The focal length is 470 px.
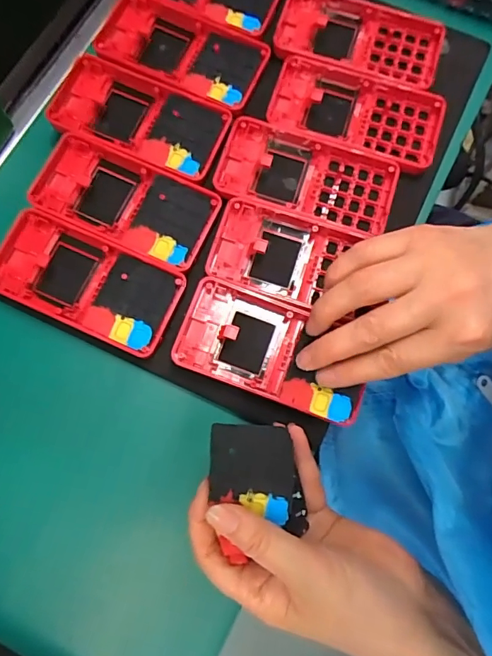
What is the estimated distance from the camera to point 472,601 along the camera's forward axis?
214 millimetres

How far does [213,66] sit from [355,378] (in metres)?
0.258

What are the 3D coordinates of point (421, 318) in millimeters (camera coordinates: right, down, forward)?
(92, -5, 244)

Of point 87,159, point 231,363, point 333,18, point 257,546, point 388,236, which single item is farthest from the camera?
point 333,18

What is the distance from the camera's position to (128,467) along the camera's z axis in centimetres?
41.5

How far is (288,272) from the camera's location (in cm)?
32.4

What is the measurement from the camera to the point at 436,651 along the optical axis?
0.748 feet

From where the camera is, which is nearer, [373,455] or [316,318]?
[316,318]

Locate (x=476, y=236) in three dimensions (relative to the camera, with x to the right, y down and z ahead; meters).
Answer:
(0.130, -0.051, 0.264)

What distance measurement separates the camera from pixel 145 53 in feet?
1.202

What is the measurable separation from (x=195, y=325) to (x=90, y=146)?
151 mm

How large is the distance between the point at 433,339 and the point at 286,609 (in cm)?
16.1

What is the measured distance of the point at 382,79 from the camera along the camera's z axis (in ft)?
1.143

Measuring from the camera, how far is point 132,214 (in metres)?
0.329

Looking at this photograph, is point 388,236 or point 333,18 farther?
point 333,18

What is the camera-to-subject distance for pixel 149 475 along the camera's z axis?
422 millimetres

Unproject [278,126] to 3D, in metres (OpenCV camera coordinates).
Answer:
(0.023, -0.145, 0.336)

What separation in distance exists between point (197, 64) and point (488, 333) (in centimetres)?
28.6

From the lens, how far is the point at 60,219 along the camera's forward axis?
0.318 m

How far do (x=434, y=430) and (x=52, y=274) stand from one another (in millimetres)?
289

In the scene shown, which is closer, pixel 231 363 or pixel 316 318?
pixel 316 318

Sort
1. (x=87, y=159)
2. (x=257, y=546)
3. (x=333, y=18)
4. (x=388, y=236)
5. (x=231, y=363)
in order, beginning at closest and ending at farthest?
(x=257, y=546)
(x=388, y=236)
(x=231, y=363)
(x=87, y=159)
(x=333, y=18)

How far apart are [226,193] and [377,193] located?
0.362 feet
